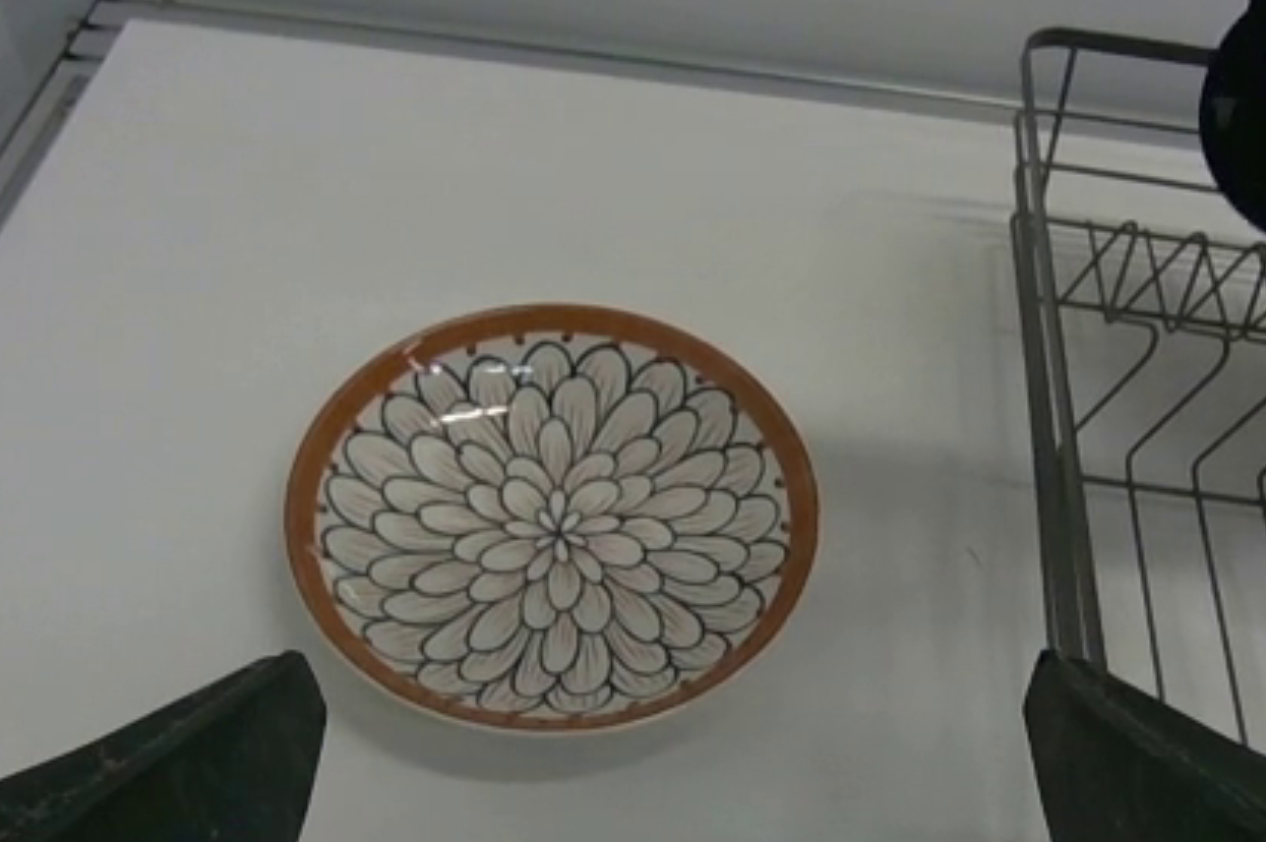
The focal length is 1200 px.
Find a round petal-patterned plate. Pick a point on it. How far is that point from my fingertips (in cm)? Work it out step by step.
Where the fingertips would meet: at (667, 688), depth: about 14.9 cm
Round petal-patterned plate: at (550, 507), depth: about 49.4 cm
Ahead = object depth - fingertip depth = 49.4 - 14.9 = 34.5 cm
Right of the fingertips: about -6.4 cm
Down from the fingertips: about -3.1 cm
Straight-line distance = sqrt(ahead^2 + right^2 + down^2) = sqrt(34.5^2 + (-6.4)^2 + (-3.1)^2) = 35.2 cm
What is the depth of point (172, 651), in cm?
45.1
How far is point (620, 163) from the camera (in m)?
0.640
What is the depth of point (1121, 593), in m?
0.506
